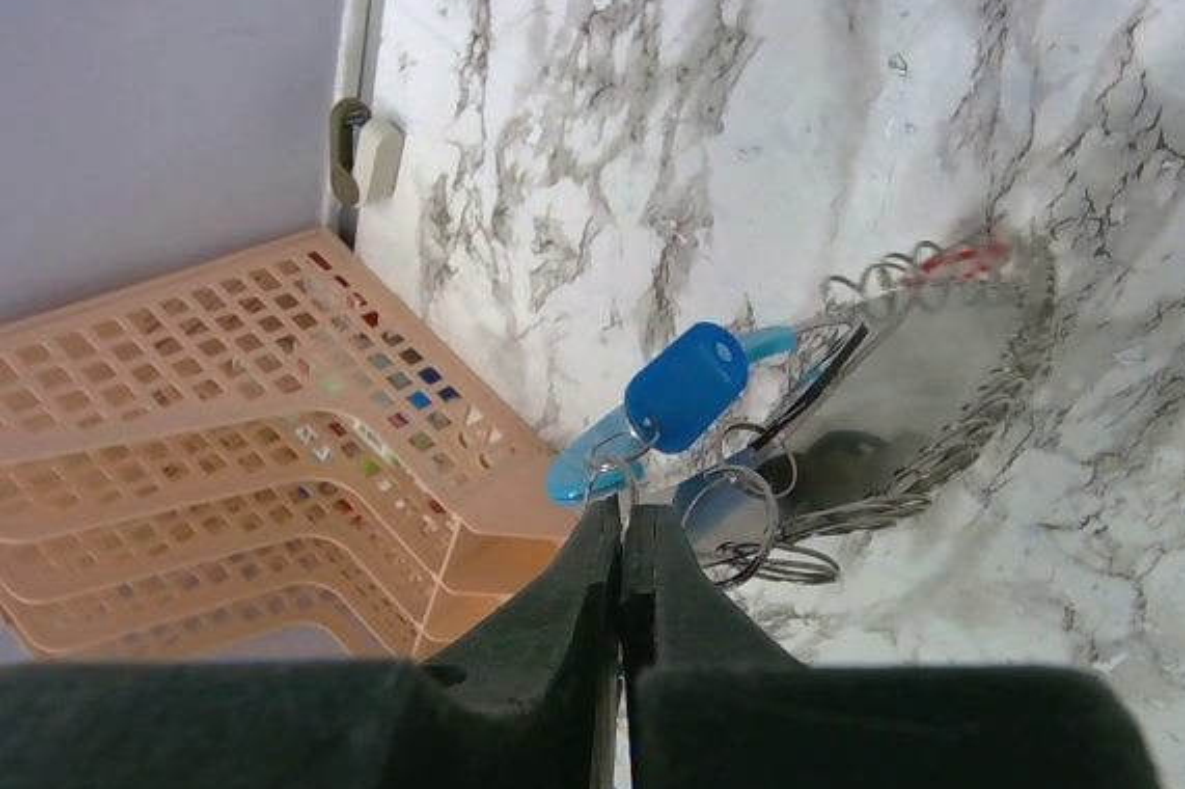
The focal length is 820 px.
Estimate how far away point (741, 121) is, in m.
0.370
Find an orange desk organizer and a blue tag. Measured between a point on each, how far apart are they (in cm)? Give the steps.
Orange desk organizer: pixel (245, 447), depth ~ 57.0 cm
Blue tag: pixel (698, 399), depth ~ 18.6 cm
Difference across the image ~ 30.4 cm
Depth difference = 57.0 - 18.6 = 38.4 cm
Straight-line distance = sqrt(difference across the image**2 + depth difference**2) = sqrt(30.4**2 + 38.4**2) = 49.0 cm
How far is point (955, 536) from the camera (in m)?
0.401
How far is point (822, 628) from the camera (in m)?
0.486
